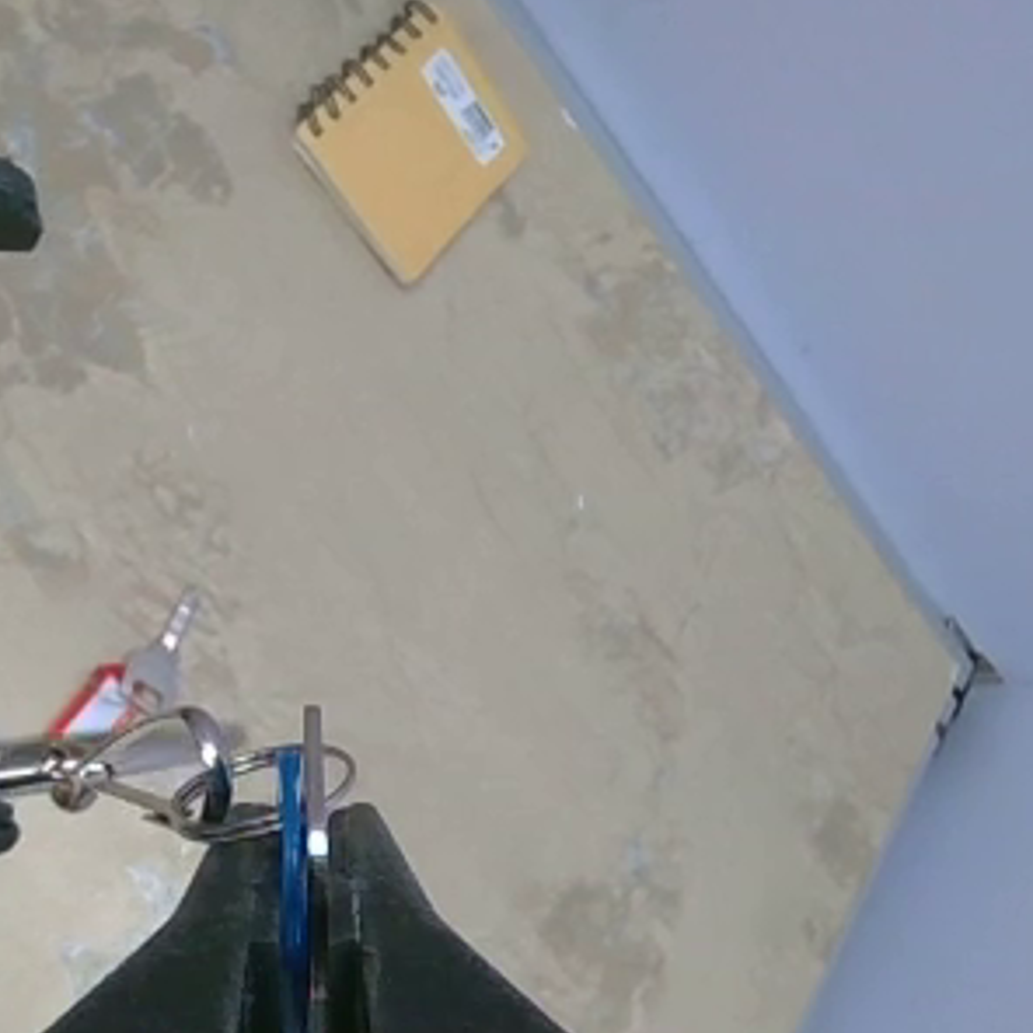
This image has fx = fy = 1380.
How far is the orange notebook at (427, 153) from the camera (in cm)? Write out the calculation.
True size ≈ 8.4 cm
Edges: (346, 65), (478, 209)
Size in pixels = √((478 − 346)² + (209 − 65)²) = 195 px
Depth = focal length × true size ÷ size in pixels = 1380 × 8.4 ÷ 195 = 59.4 cm
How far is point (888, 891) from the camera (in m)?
0.770
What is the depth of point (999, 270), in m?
0.639
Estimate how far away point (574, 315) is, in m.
0.653
